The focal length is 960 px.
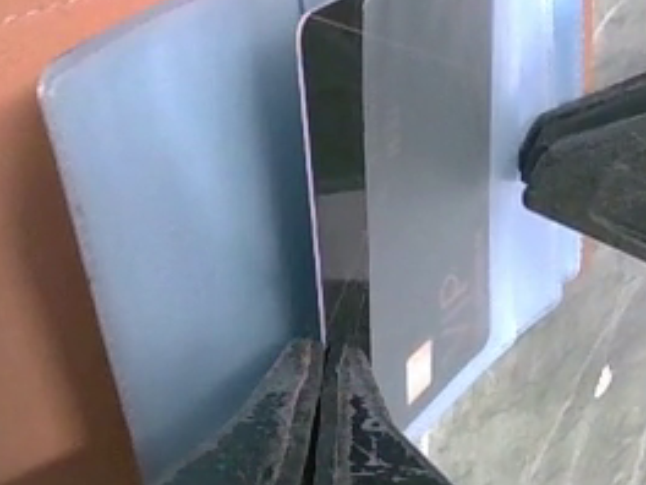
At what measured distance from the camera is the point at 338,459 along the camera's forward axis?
9.6cm

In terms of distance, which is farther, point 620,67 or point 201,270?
point 620,67

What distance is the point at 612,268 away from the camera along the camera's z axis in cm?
26.5

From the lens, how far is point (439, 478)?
92 millimetres

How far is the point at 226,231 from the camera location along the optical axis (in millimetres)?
134

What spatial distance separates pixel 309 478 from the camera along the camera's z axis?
9.7 cm

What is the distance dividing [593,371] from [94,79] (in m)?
0.19

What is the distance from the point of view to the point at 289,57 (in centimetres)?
13.8

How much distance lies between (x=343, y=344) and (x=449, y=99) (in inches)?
1.79

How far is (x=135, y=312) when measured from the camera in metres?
0.12

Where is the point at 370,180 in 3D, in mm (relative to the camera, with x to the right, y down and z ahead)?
(8, -10, 150)

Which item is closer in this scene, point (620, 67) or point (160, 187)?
point (160, 187)

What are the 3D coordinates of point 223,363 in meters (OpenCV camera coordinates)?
(-0.014, 0.017, 0.138)

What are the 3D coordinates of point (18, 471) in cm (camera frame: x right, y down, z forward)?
(-4.0, 3.0, 12.7)

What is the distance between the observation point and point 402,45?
0.15 metres

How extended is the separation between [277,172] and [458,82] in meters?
0.04

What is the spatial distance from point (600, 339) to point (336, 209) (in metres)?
0.15

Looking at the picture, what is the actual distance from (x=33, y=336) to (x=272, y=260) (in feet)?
0.12

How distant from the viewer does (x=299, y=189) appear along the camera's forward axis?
145 mm

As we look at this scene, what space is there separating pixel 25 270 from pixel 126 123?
2.3cm
